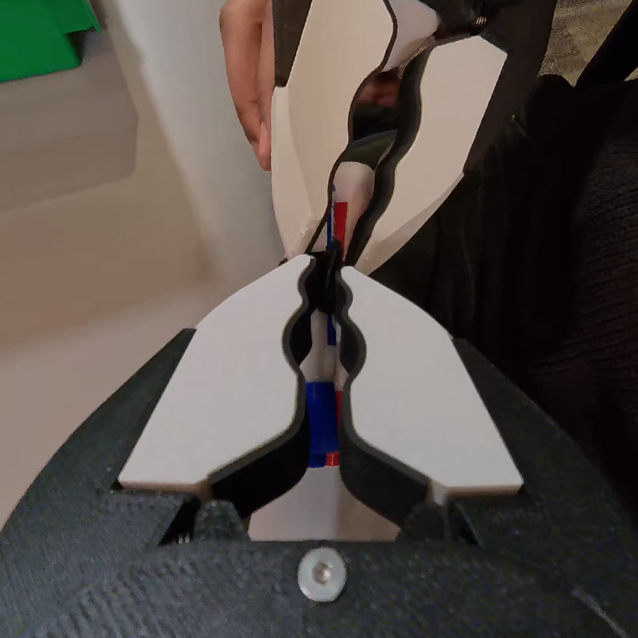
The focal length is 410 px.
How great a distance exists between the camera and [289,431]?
0.073 metres

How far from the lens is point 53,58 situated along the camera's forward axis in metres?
0.211

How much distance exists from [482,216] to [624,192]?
3.79 inches

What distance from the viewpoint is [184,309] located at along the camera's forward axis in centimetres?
21.4

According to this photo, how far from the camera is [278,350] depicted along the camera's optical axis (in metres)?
0.091

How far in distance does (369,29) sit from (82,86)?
0.183 meters

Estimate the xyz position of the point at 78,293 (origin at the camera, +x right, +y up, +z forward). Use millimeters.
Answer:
(-120, 14, 208)

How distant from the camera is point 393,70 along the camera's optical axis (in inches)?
6.76

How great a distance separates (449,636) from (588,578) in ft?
0.073

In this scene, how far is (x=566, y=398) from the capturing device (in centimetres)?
24.7

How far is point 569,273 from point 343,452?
225mm

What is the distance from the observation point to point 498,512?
6.2cm

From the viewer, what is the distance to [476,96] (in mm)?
132

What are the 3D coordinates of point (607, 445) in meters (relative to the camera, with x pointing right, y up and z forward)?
(0.170, -0.073, 0.240)

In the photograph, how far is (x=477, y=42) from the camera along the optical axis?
0.417ft

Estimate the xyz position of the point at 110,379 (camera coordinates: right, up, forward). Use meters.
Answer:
(-0.101, -0.028, 0.204)
